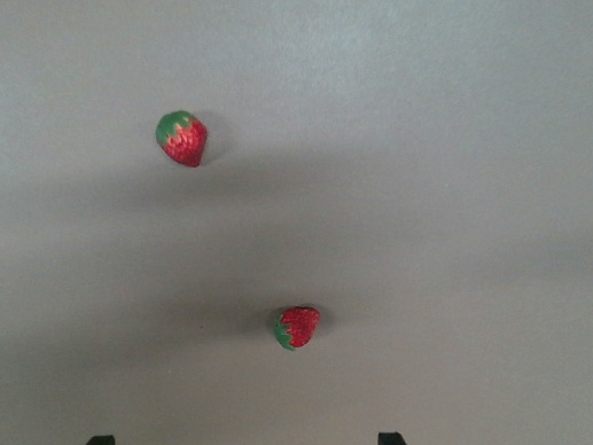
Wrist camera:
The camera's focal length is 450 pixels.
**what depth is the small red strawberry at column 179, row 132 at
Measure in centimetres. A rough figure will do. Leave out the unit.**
28

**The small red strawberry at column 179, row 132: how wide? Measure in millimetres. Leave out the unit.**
32

